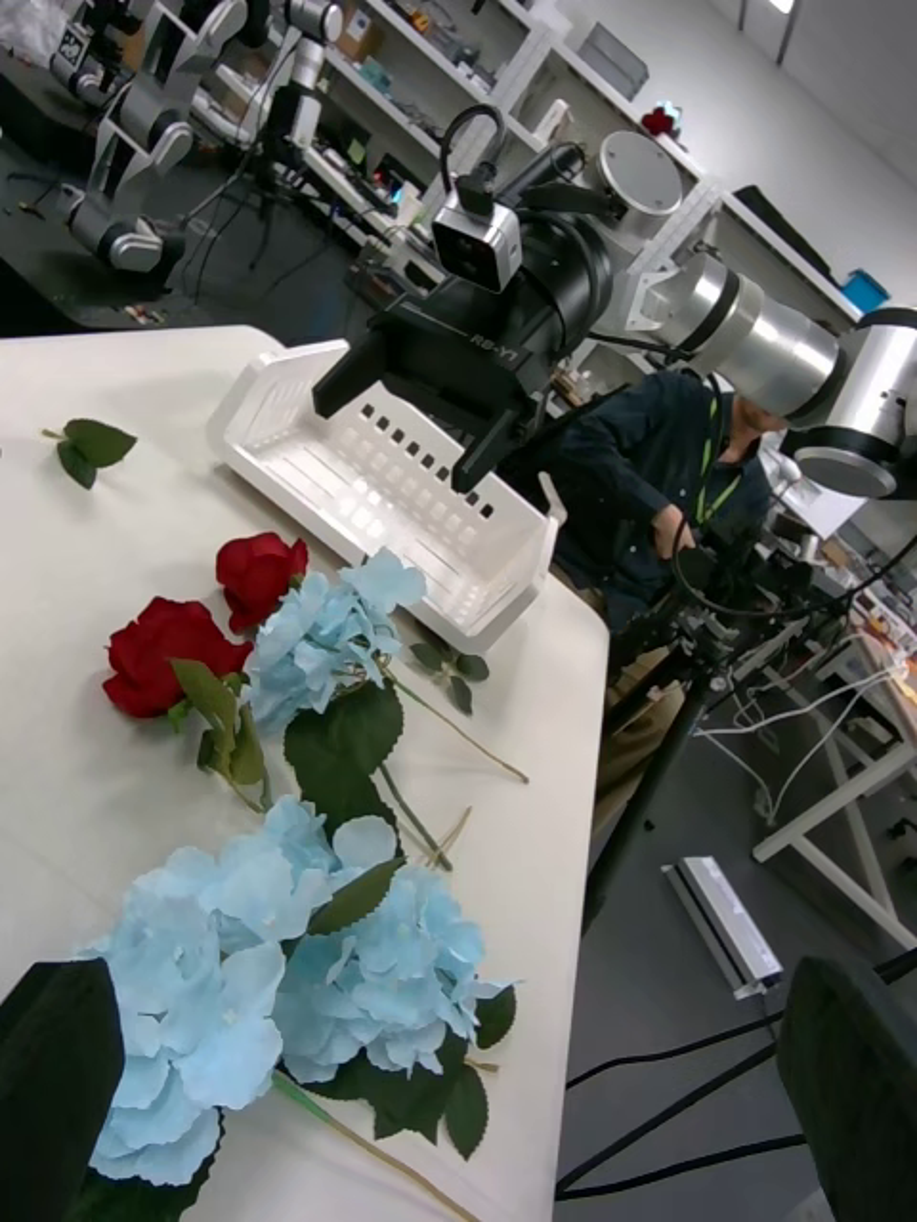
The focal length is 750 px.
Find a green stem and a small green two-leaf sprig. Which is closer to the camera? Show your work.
Green stem: pixel (419, 701), depth ≈ 68.5 cm
Small green two-leaf sprig: pixel (81, 451), depth ≈ 62.1 cm
Compare the depths: 62.1 < 68.5
Closer to the camera: small green two-leaf sprig
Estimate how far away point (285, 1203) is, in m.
0.342
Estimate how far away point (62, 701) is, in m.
0.456
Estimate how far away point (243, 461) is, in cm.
74.5
